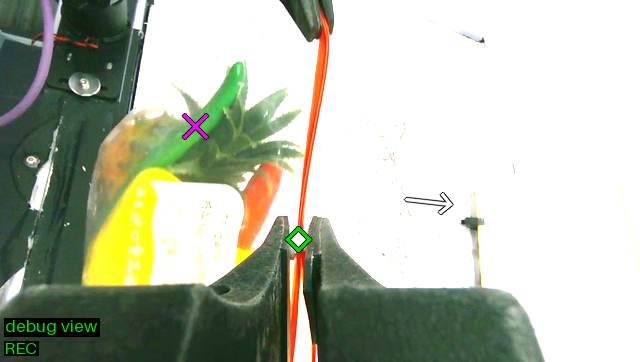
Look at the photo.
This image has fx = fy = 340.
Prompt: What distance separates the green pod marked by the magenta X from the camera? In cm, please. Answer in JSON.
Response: {"answer_cm": 19.1}

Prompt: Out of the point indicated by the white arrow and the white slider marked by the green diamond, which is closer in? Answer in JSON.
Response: {"answer": "white slider marked by the green diamond"}

